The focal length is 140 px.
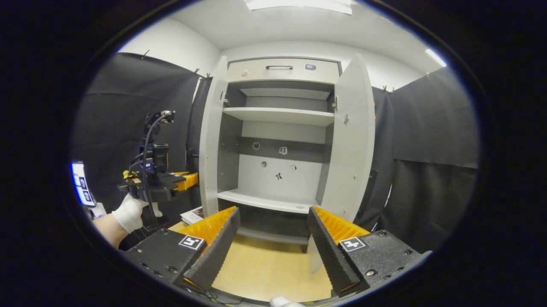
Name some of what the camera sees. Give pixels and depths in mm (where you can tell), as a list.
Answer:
- shoe cabinet [278, 70]: 490 mm
- shelves [278, 115]

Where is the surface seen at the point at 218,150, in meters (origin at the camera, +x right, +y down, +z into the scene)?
(-0.255, -0.034, 0.594)

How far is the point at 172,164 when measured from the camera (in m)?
0.921

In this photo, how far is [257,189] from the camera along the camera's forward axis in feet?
2.964

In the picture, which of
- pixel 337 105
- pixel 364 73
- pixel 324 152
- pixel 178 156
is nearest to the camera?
pixel 364 73

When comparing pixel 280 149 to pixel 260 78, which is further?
pixel 280 149

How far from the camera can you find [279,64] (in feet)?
1.602

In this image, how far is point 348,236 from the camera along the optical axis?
0.255 feet

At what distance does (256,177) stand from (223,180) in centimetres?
26.8

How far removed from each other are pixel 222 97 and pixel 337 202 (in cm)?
62.4

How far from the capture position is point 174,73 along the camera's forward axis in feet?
2.293

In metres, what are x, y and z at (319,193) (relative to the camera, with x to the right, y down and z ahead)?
(0.264, 0.244, 0.745)

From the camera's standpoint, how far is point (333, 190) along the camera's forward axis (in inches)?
16.71

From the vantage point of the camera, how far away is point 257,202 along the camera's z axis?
60.7 centimetres

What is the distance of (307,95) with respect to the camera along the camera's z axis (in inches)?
26.97

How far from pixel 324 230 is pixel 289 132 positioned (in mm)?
770

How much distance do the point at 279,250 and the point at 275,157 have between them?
2.175 ft
